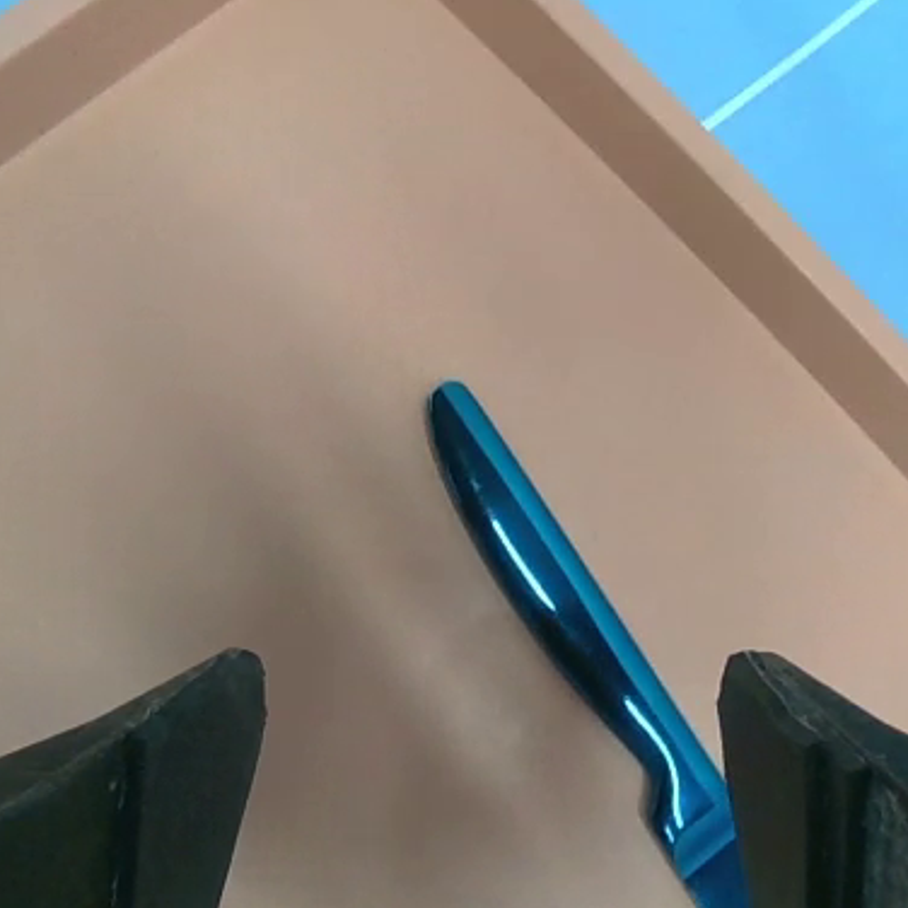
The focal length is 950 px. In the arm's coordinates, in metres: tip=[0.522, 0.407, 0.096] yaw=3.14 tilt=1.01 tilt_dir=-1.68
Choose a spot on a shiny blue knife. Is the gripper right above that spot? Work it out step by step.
Shiny blue knife: at (544, 575)
Spot straight below the gripper: (453, 669)
Gap right in the image ~ 0.018 m
Gap up in the image ~ 0.019 m
Image right, in the arm's axes = (cos(yaw), sin(yaw)) = (cos(3.14), sin(3.14)) = (-1.000, 0.002)
Image up, in the arm's axes = (-sin(yaw), cos(yaw)) = (-0.002, -1.000)
Move = gap right * image right + gap up * image up = 0.018 * (-1.000, 0.002) + 0.019 * (-0.002, -1.000) = (-0.018, -0.019) m
Target = tip + move = (0.522, 0.407) + (-0.018, -0.019) = (0.504, 0.388) m
Length of the move = sqrt((-0.018)**2 + (-0.019)**2) = 0.026 m
Lined up (within 0.02 m)? 0.026 >= 0.02, so no
